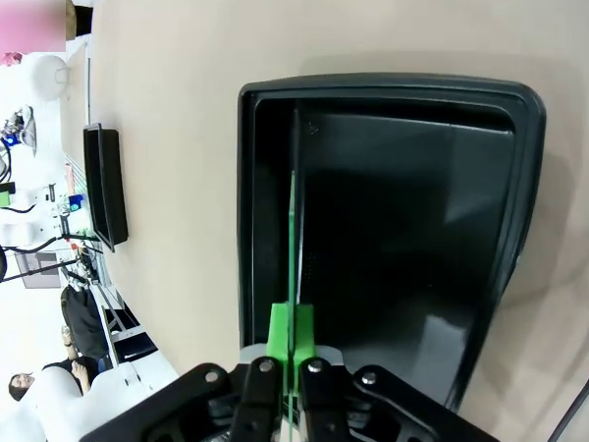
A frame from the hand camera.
Looking at this photo, would you say the point at 139,142 is nearer to the camera than the point at 433,377?

nope

The point at 47,259 and the point at 575,211: distance? (in centimetres) Just the number.

280.1

What is the depth value of the point at 438,162? (in centimetres) Just the number.

13.3

Who is nearer to the camera, the point at 575,211 or the point at 47,259?

point at 575,211

What's the length of the vector from the point at 139,142 to the point at 438,162? (in centimetres) Just the number.

35.0

Work out how far the point at 51,389 is from the camera's viewpoint. (in centimetres) Just the number.

54.2

distance from the point at 51,389 to the point at 433,377? (in centimetres) Just the number.

74.5

